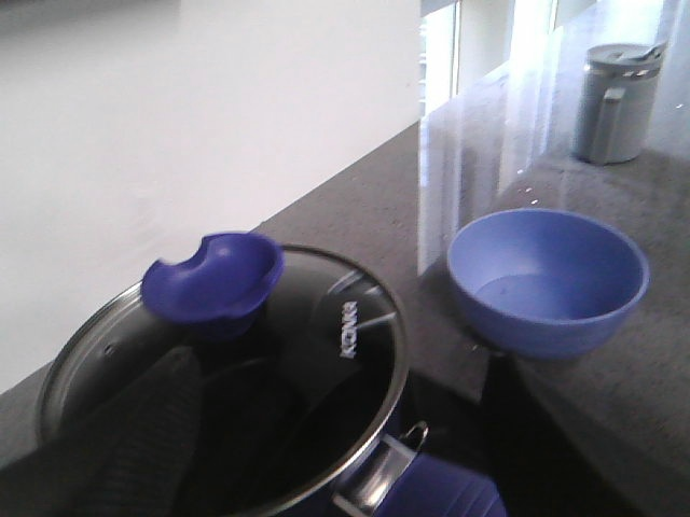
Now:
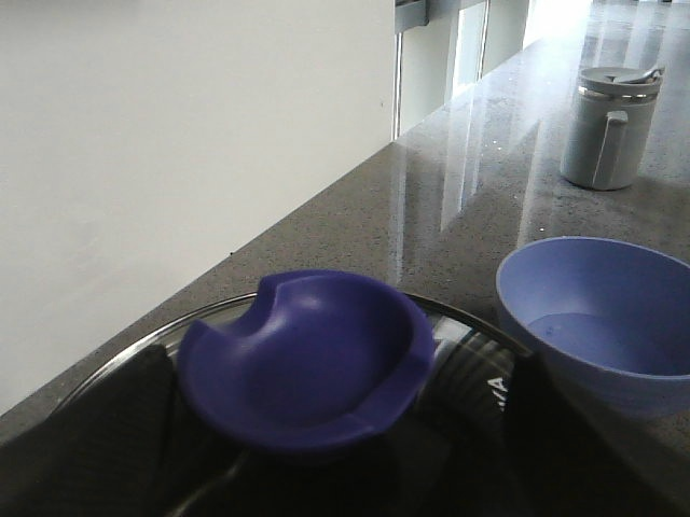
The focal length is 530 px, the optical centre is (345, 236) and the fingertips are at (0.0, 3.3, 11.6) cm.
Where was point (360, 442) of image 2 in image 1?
[221, 319]
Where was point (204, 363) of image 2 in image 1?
[156, 283]
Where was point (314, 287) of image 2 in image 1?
[229, 242]
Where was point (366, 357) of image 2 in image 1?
[246, 281]
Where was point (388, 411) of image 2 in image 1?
[243, 308]
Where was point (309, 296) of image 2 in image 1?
[226, 248]
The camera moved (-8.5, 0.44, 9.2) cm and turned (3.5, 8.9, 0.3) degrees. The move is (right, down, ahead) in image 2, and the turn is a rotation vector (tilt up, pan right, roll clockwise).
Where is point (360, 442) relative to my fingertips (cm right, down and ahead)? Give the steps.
Match in image 1: (221, 319)
Lens distortion: small
With the camera's turn undone = (221, 319) rotated by (-3.5, -8.9, -0.3) degrees = (129, 359)
Shift in x = 129 − 360 = -231 px
Pixels from centre = 129 − 345 = -216 px
Depth = (focal length × move right − pixels from centre × move ahead) / shift = (530 × (-8.5) − (-216) × 9.2) / (-231) = (-4505 − (-1987.2)) / (-231) = -2517.8 / (-231) = 10.9 cm
Right of the camera = (x − centre x) × depth / focal length = (360 − 345) × 10.9 / 530 = 0.3 cm
Down from the camera = (y − centre y) × depth / focal length = (442 − 236) × 10.9 / 530 = 4.2 cm
From the fingertips = (right, down, depth) − fingertips = (0.3, 4.2, 10.9) − (0.0, 3.3, 11.6) = (0.3, 0.9, -0.7) cm
Between the fingers? yes
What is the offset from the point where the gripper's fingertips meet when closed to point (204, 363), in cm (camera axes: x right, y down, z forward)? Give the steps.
Match in image 1: (156, 283)
Lens distortion: small
With the camera's turn undone = (156, 283) rotated by (-3.5, -8.9, -0.3) degrees = (55, 322)
Shift in x = 55 − 204 = -149 px
Pixels from centre = 55 − 345 = -290 px
Depth = (focal length × move right − pixels from centre × move ahead) / shift = (530 × (-8.5) − (-290) × 9.2) / (-149) = (-4505 − (-2668)) / (-149) = -1837 / (-149) = 12.3 cm
Right of the camera = (x − centre x) × depth / focal length = (204 − 345) × 12.3 / 530 = -3.3 cm
Down from the camera = (y − centre y) × depth / focal length = (363 − 236) × 12.3 / 530 = 2.9 cm
From the fingertips = (right, down, depth) − fingertips = (-3.3, 2.9, 12.3) − (0.0, 3.3, 11.6) = (-3.3, -0.4, 0.7) cm
Between the fingers? maybe
